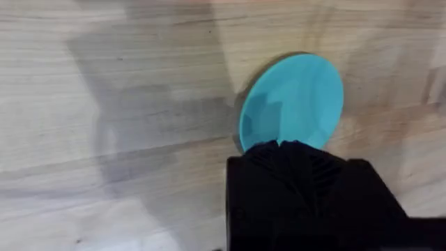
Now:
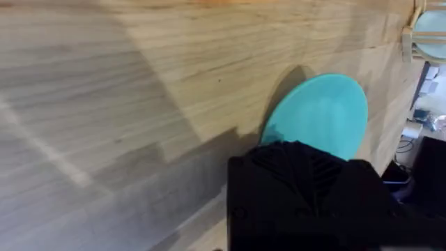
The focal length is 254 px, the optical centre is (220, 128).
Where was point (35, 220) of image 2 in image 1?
[66, 94]
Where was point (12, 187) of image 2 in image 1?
[55, 69]
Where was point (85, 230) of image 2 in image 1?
[96, 113]
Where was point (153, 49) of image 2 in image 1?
out of view
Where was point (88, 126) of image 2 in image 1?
[100, 43]
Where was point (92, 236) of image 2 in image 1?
[100, 119]
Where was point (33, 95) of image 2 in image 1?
[68, 17]
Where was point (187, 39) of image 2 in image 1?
out of view
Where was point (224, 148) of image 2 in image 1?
[214, 92]
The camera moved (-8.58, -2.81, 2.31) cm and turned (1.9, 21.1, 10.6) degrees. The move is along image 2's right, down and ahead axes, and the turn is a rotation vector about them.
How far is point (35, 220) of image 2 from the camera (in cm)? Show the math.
In image 1: (66, 94)
Lens distortion: small
Corrected for the turn = (66, 94) rotated by (-1.9, -21.1, -10.6) degrees = (-113, 142)
Disparity in x = -113 - 35 = -148 px
Pixels from centre = -113 - 220 = -333 px
Depth = (focal length * move right - pixels from centre * move ahead) / disparity = (254 * (-8.58) - (-333) * 2.31) / (-148) = (-2179.32 - (-769.23)) / (-148) = -1410.09 / (-148) = 9.5 cm
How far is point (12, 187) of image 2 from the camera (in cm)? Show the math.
In image 1: (55, 69)
Lens distortion: small
Corrected for the turn = (55, 69) rotated by (-1.9, -21.1, -10.6) degrees = (-142, 110)
Disparity in x = -142 - 12 = -154 px
Pixels from centre = -142 - 220 = -362 px
Depth = (focal length * move right - pixels from centre * move ahead) / disparity = (254 * (-8.58) - (-362) * 2.31) / (-154) = (-2179.32 - (-836.22)) / (-154) = -1343.1 / (-154) = 8.7 cm
